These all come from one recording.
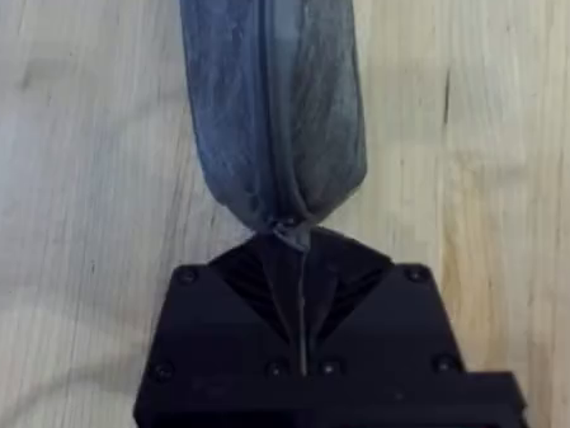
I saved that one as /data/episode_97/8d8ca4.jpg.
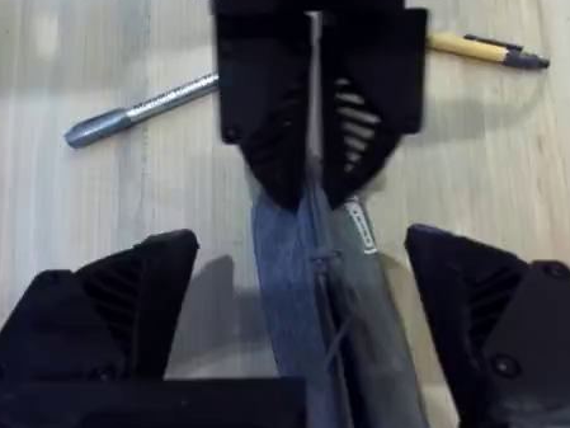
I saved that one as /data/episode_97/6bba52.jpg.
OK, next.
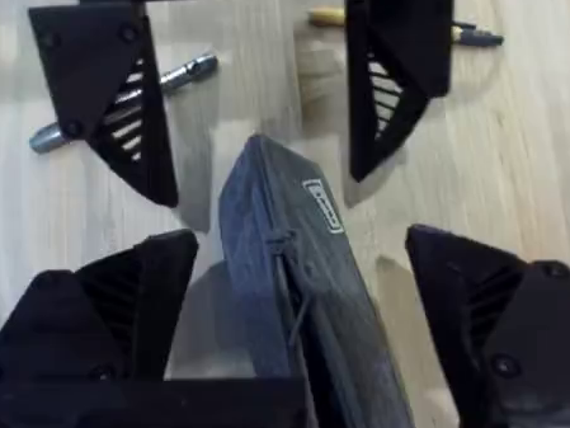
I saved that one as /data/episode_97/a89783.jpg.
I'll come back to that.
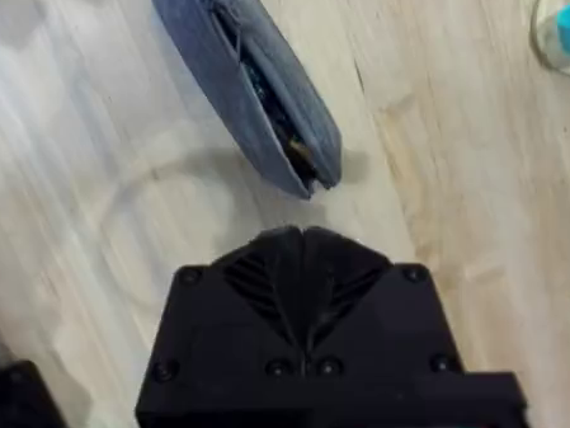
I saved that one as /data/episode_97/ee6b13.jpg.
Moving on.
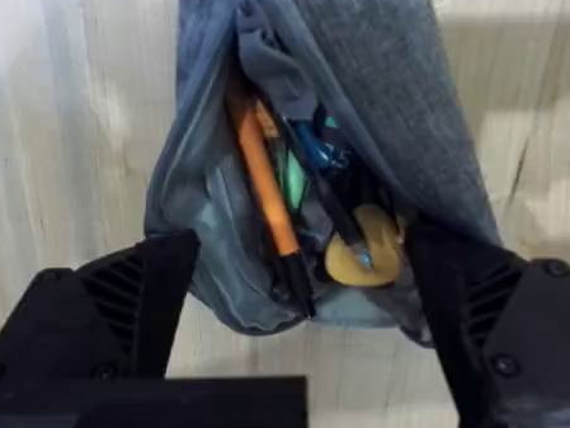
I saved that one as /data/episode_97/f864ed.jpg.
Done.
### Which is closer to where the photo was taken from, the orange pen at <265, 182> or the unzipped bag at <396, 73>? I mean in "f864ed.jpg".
The unzipped bag.

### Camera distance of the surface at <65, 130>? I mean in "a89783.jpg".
19.9 cm.

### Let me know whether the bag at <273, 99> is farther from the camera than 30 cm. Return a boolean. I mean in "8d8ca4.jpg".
False

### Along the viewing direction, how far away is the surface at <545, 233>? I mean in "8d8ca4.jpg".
23.8 cm.

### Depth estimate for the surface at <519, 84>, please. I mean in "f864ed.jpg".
20.8 cm.

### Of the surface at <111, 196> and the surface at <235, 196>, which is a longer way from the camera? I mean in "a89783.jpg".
The surface at <111, 196>.

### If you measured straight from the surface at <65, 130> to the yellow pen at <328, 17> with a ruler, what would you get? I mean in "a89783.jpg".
21.8 cm.

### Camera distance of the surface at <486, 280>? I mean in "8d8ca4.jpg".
23.1 cm.

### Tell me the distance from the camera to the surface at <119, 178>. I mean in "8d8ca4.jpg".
22.3 cm.

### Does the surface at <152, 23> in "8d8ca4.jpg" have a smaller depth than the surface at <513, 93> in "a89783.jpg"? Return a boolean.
True

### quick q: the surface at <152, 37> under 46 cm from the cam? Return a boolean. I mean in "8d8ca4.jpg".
True

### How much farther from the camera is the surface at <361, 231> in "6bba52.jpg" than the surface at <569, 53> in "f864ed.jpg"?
7.1 cm.

